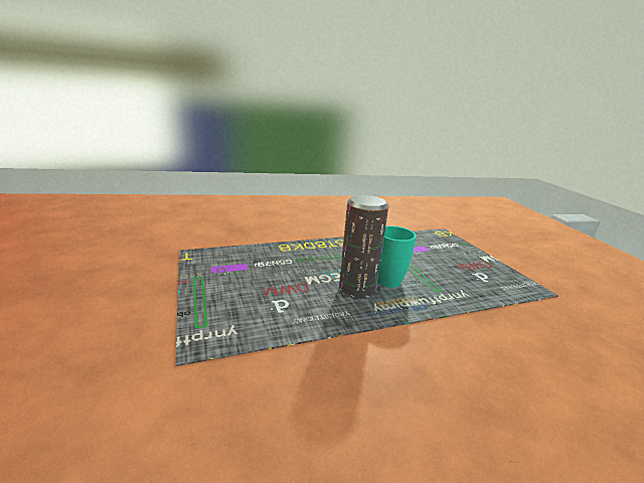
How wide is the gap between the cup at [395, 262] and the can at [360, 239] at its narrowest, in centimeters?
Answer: 0.5 centimetres
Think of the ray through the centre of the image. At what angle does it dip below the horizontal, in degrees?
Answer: 24°
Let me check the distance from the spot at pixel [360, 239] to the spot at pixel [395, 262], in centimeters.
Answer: 7.7 centimetres
